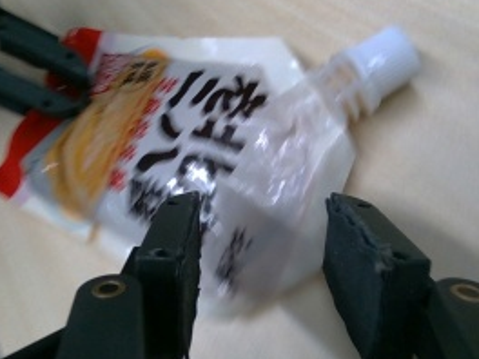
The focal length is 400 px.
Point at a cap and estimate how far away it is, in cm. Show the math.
Pixel: (387, 60)
Edges: (362, 75), (410, 43)
Span in pixels = √((410 − 362)² + (75 − 43)²) = 58 px
True span ≈ 1.5 cm
Distance from the camera = focal length × true span / span in pixels = 400 × 1.5 / 58 = 10.3 cm
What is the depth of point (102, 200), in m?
0.144
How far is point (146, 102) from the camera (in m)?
0.144
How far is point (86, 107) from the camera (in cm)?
16.4
